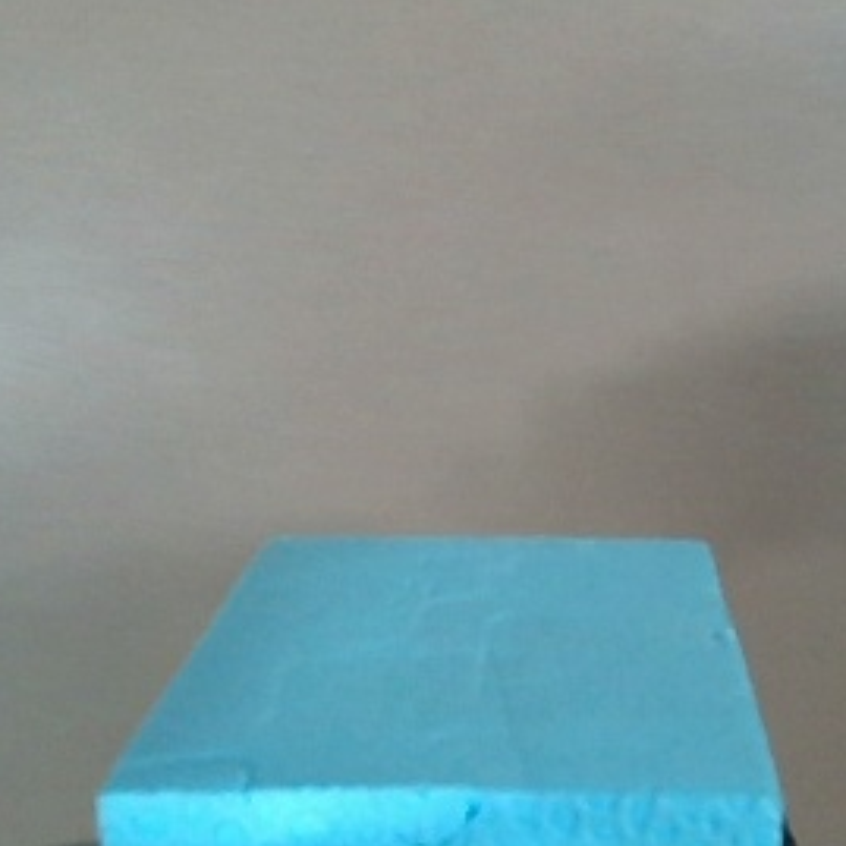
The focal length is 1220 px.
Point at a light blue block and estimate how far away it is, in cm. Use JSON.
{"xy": [451, 775], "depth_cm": 11.0}
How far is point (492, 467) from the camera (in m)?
0.30
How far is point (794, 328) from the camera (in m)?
0.30
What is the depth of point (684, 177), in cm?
29.2
